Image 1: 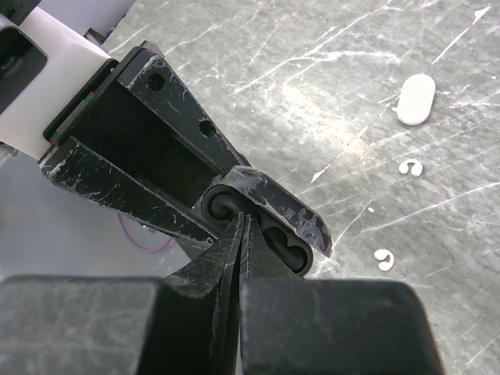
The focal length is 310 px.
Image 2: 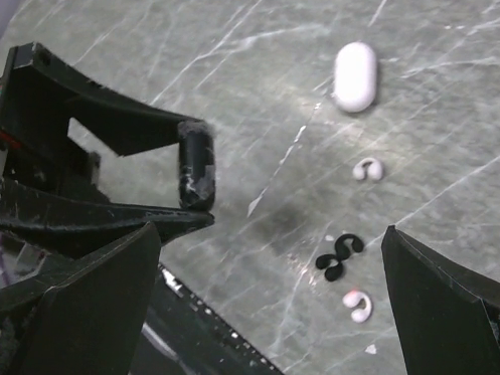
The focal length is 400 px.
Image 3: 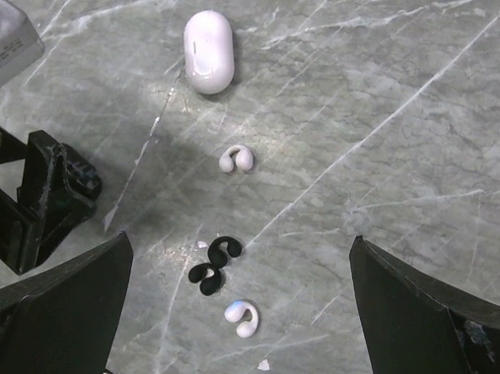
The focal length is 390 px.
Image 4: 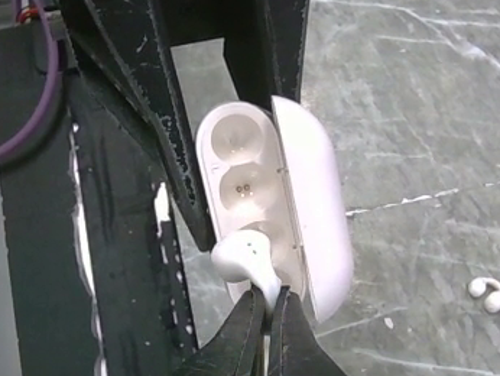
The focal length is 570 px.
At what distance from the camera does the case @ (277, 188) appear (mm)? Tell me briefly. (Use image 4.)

The camera is separated from the case @ (277, 188) by 167 mm.

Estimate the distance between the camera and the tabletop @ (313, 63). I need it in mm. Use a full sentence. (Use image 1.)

The distance between the lens and the tabletop @ (313, 63) is 468 mm.

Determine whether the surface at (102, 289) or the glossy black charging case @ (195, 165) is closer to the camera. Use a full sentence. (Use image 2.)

Out of the surface at (102, 289) and the glossy black charging case @ (195, 165), closest to the camera is the surface at (102, 289).

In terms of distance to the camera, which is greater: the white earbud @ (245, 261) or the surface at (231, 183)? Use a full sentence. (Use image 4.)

Of the white earbud @ (245, 261) and the surface at (231, 183), the camera is farther from the surface at (231, 183).

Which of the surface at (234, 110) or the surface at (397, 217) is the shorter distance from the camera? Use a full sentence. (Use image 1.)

For the surface at (234, 110) versus the surface at (397, 217), closer to the camera is the surface at (397, 217).

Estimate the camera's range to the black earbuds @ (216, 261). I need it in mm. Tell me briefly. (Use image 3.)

The camera depth at the black earbuds @ (216, 261) is 303 mm.

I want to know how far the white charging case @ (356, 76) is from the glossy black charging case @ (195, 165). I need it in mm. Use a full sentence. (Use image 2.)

The distance separating the white charging case @ (356, 76) and the glossy black charging case @ (195, 165) is roughly 194 mm.

